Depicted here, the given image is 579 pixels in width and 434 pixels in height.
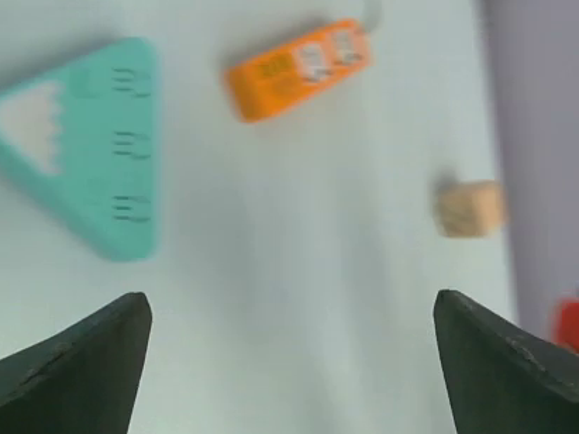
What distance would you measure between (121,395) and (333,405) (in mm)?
418

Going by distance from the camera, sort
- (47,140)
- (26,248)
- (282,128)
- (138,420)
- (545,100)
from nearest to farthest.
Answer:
(47,140)
(26,248)
(138,420)
(282,128)
(545,100)

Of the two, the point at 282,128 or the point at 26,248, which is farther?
the point at 282,128

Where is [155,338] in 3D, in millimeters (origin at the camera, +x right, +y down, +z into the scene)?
(-96, 88, 393)

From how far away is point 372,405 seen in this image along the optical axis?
21.82 inches

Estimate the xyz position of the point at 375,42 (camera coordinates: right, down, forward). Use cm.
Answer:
(9.3, -18.7, 59.8)

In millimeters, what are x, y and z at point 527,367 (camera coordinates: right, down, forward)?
(40, 25, 91)

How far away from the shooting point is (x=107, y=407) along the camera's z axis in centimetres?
11.7

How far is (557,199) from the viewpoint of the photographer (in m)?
0.782

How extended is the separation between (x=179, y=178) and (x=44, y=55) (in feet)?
0.397

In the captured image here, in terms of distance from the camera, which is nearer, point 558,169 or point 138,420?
point 138,420

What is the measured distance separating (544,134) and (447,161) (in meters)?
0.201

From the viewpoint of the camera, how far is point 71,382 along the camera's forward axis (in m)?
0.098

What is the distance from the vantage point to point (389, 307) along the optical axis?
1.915 ft

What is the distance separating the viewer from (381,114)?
596 millimetres

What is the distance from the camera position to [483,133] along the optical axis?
0.756 metres

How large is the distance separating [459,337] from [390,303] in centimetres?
46.8

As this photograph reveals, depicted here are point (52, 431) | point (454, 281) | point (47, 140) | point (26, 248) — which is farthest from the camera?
point (454, 281)

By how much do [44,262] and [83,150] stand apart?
77mm

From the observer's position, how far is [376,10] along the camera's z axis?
0.604 m

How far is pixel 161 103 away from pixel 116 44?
66 mm

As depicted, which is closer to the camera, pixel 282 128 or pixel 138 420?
pixel 138 420

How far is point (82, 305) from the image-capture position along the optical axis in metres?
0.358
